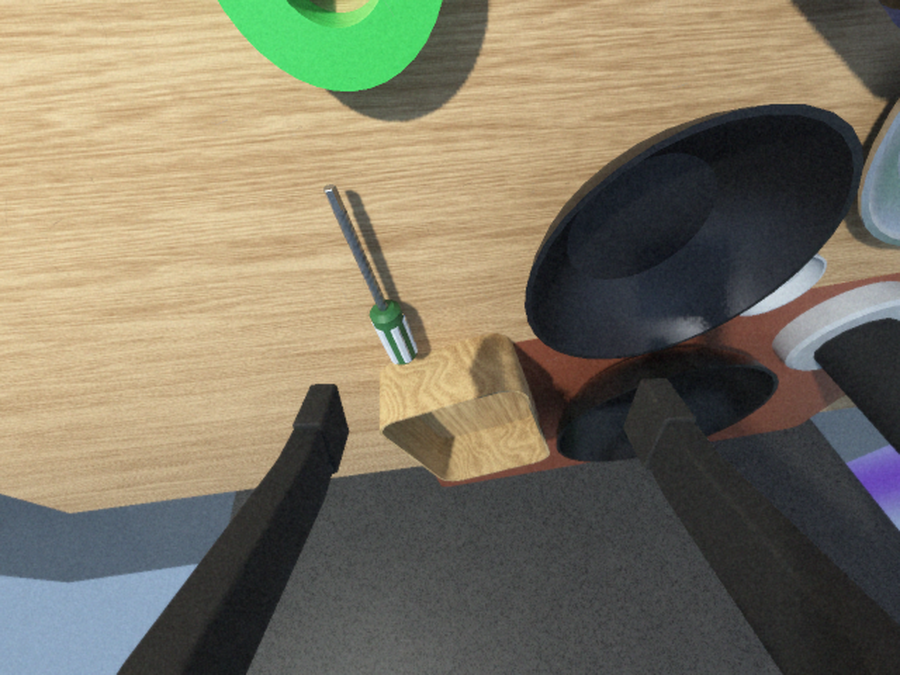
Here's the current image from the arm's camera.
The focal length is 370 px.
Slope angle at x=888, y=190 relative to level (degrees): 18
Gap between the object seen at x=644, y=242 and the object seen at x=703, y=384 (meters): 0.032
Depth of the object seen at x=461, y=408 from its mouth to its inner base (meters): 0.044
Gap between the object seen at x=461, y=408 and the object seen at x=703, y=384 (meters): 0.006
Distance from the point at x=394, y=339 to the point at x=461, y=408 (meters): 0.140
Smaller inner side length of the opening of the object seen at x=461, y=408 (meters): 0.101
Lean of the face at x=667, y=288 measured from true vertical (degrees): 45
